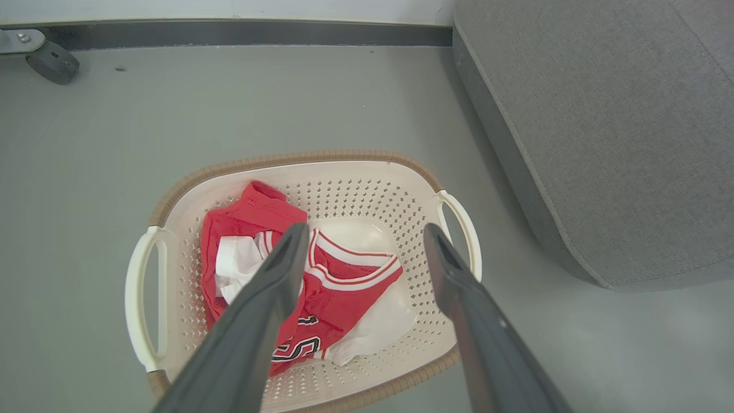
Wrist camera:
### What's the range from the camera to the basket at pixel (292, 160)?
31.1 centimetres.

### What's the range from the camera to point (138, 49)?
47.9 centimetres.

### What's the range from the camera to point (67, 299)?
31.1 centimetres.

